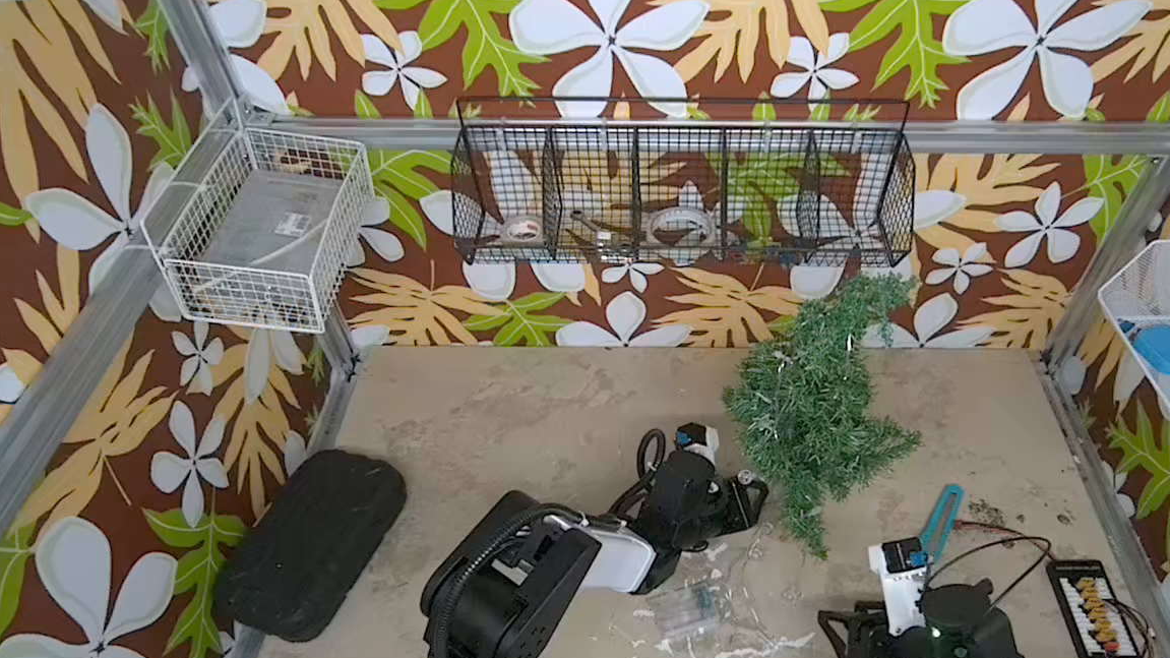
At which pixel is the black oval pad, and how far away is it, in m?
(297, 562), 0.918 m
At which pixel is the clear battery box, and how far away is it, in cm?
(699, 609), 94.3 cm
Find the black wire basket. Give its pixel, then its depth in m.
(552, 177), 0.981 m
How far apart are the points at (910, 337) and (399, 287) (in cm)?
83.9
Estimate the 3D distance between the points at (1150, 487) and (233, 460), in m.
1.245
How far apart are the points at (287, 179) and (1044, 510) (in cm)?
111.2
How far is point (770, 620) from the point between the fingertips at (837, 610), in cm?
12.6
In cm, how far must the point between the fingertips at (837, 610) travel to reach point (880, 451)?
19.8
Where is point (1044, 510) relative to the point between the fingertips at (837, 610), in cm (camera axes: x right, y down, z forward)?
34.3, -9.1, 21.2
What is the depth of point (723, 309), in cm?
120.4
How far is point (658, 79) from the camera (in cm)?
91.2
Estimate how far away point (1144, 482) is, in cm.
105.7
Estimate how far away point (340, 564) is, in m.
0.929
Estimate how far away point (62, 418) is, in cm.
63.6
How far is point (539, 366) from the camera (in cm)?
123.2
